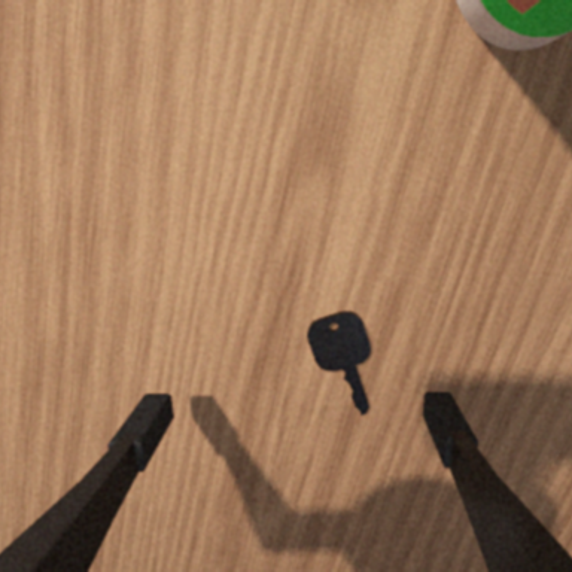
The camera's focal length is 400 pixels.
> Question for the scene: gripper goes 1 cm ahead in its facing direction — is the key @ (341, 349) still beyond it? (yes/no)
Yes.
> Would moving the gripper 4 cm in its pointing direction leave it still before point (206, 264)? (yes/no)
No.
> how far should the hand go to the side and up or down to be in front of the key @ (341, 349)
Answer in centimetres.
The offset is 1.8 cm right and 1.3 cm up.
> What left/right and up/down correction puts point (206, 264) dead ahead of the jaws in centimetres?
3.9 cm left and 5.1 cm up.
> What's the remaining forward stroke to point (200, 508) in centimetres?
2.4 cm forward.
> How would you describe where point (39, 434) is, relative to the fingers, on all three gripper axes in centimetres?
You'd move 12.3 cm left, 3.0 cm down and 2.4 cm forward.
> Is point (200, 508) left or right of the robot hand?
Point (200, 508)? left.
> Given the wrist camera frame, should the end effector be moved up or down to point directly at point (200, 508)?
Direction: down.
